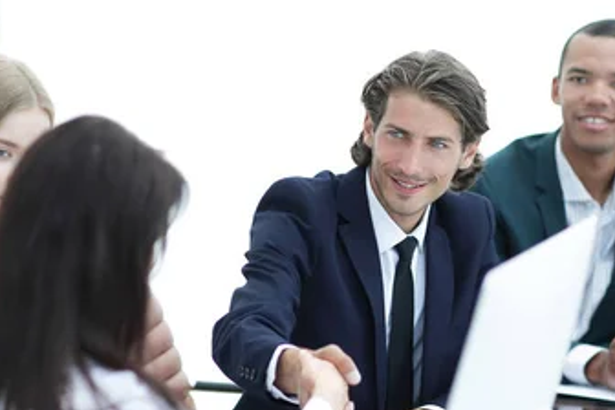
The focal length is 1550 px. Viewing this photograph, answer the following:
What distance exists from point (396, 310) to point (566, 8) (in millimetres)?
2446

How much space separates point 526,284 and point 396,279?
1332mm

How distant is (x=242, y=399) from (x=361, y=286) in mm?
321

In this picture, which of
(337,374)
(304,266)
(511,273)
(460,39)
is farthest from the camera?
(460,39)

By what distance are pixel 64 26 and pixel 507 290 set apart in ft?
13.1

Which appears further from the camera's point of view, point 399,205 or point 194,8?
point 194,8

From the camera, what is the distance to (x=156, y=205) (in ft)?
5.63

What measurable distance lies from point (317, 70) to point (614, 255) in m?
1.88

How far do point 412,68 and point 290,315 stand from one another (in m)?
0.52

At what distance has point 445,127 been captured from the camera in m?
2.88

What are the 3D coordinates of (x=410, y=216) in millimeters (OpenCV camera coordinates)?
(198, 23, 2975)

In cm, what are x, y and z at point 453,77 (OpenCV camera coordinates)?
(27, -24, 288)

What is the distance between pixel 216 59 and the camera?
5391mm

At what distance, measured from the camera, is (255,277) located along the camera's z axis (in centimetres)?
282

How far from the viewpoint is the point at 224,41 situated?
5384 mm

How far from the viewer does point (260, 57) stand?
17.6 ft

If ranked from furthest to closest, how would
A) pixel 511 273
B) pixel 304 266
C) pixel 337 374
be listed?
pixel 304 266 → pixel 337 374 → pixel 511 273

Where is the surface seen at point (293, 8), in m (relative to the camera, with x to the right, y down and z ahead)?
(-0.05, -0.67, 5.33)

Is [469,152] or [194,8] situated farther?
[194,8]

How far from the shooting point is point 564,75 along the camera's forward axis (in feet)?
12.5

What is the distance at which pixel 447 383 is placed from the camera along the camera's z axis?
9.80ft

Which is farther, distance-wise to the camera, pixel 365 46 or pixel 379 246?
pixel 365 46

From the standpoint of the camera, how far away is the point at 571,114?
12.3 ft
